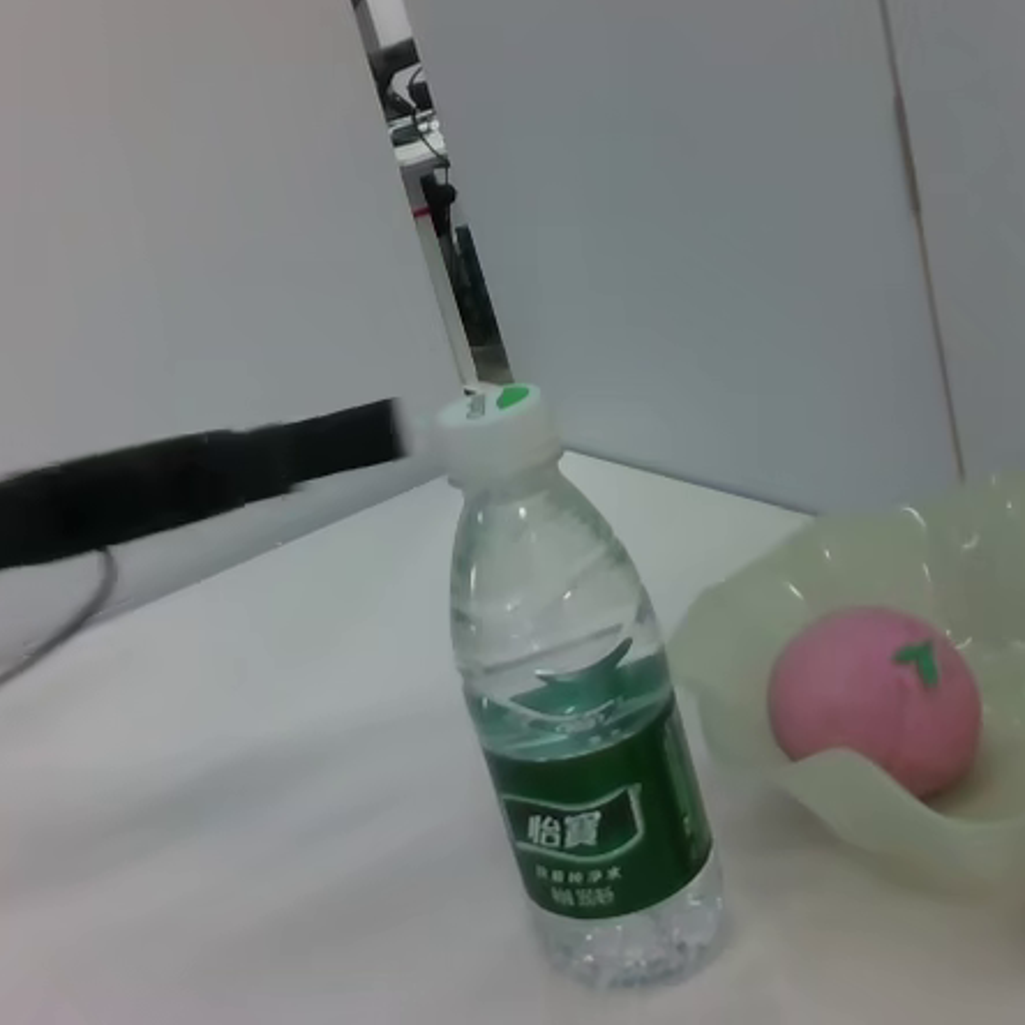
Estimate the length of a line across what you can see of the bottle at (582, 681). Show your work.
True size ≈ 5.9 cm
Edges: (469, 711), (666, 660)
Size in the image = √((666 − 469)² + (711 − 660)²) = 203 px
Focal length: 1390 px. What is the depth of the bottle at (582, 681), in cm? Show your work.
Distance from the camera = focal length × true size ÷ size in the image = 1390 × 5.9 ÷ 203 = 40.4 cm
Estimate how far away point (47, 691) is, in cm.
77.2
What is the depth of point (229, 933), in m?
0.504
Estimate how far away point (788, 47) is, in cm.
59.6
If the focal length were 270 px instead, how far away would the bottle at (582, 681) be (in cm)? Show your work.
Distance from the camera = focal length × true size ÷ size in the image = 270 × 5.9 ÷ 203 = 7.8 cm
